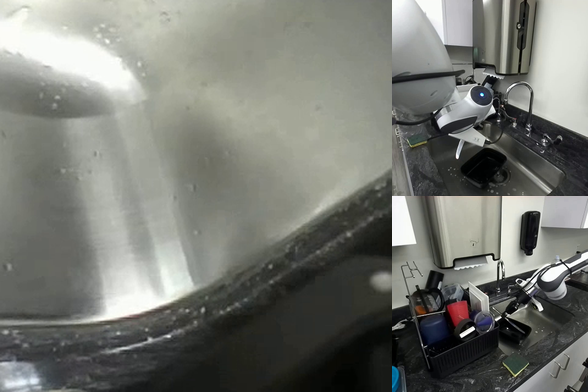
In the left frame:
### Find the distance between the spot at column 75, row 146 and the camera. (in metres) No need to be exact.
It's 0.41 metres away.

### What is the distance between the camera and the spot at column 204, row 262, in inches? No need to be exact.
15 inches, roughly.

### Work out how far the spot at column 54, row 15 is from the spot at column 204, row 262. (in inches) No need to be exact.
Looks like 5 inches.

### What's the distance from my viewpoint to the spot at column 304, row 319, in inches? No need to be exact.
Around 4 inches.

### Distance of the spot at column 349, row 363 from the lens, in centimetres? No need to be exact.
11 centimetres.

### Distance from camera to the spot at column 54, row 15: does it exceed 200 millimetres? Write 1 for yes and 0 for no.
1

